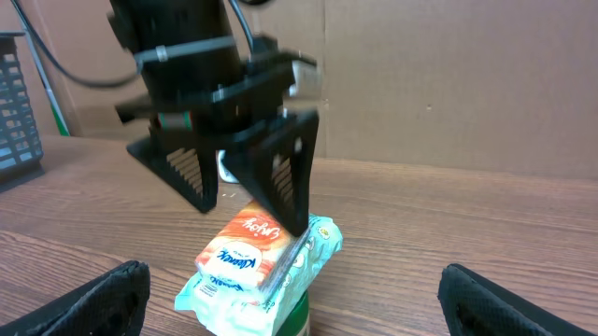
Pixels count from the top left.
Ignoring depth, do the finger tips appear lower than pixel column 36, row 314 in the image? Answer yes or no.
no
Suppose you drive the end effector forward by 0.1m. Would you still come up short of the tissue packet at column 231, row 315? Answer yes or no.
no
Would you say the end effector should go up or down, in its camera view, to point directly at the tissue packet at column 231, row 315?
down
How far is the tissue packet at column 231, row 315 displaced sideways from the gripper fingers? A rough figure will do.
0.04m left
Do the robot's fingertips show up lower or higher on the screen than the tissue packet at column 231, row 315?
higher
